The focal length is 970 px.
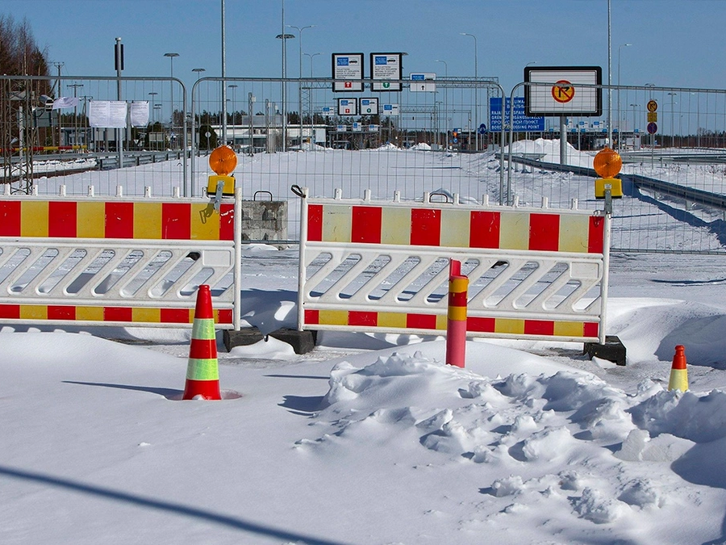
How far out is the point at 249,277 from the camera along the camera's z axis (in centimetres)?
1186

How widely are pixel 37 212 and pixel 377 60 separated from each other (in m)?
48.2

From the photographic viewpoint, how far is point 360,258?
8.14 m

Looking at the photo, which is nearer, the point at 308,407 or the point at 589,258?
the point at 308,407

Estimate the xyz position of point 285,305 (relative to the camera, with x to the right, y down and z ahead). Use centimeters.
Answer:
(-74, 31, 917)

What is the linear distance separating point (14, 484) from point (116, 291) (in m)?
4.02

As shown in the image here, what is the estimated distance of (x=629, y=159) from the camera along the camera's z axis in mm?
29123

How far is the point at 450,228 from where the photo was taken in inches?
317

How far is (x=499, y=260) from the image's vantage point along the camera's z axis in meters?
8.09

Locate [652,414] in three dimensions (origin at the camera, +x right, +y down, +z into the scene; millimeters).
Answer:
(1373, 673, 4639)

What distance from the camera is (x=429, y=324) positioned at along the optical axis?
813cm

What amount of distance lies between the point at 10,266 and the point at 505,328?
278 inches

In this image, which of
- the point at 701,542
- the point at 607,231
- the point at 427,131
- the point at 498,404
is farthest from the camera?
the point at 427,131

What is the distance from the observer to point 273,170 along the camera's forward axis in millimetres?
17250

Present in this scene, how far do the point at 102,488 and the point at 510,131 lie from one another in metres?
10.7

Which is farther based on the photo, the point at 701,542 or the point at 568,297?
the point at 568,297

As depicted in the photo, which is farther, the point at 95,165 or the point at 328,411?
the point at 95,165

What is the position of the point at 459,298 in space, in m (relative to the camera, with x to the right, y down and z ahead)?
(0.64, 0.17, 6.48)

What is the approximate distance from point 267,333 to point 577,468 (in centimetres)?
500

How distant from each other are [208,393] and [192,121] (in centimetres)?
778

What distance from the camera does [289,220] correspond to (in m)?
19.4

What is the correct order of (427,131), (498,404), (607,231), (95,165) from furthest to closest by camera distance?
(95,165)
(427,131)
(607,231)
(498,404)

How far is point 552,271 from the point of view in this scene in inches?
519
